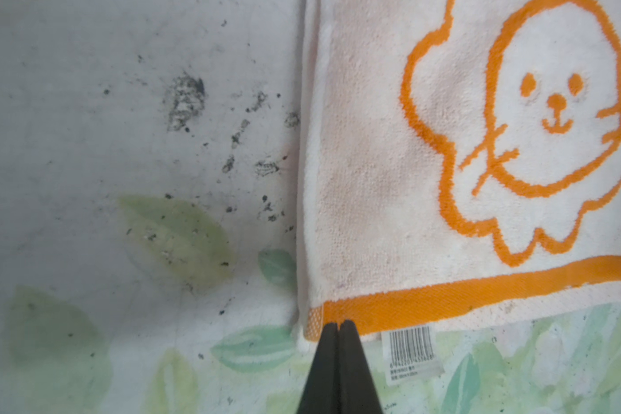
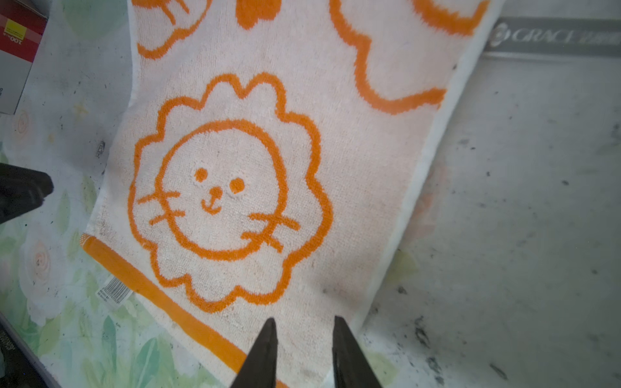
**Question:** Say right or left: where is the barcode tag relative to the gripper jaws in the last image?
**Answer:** Left.

